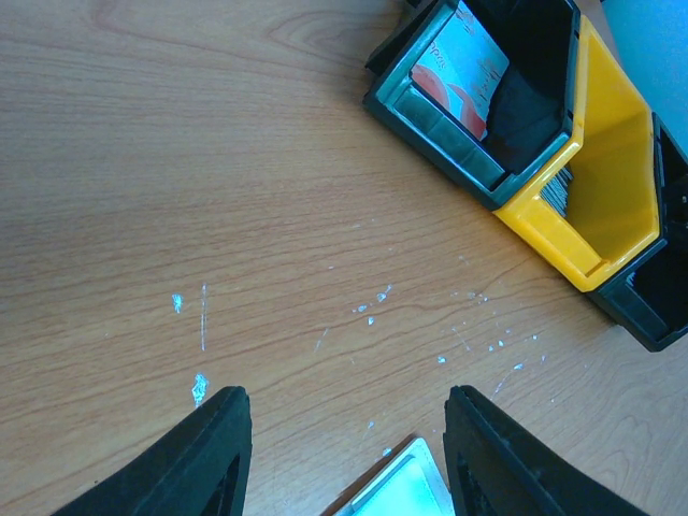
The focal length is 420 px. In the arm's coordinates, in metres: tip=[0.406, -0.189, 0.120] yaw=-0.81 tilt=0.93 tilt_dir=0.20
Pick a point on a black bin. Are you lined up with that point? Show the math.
Black bin: at (533, 31)
Where the gripper would land if lowered straight down: (200, 404)
Error right in the picture ≈ 0.221 m
Error up in the picture ≈ 0.285 m
Picture right, in the arm's axes = (cos(yaw), sin(yaw)) = (cos(-0.81), sin(-0.81)) = (0.689, -0.724)
Picture up, in the arm's axes = (-sin(yaw), cos(yaw)) = (0.724, 0.689)
Move = error right · picture right + error up · picture up = 0.221 · (0.689, -0.724) + 0.285 · (0.724, 0.689) = (0.359, 0.036) m
Target = tip + move = (0.406, -0.189) + (0.359, 0.036) = (0.765, -0.153) m
Distance to move = √(0.359² + 0.036²) = 0.361 m
Lined up (within 0.02 m)? 0.361 ≥ 0.02, so no
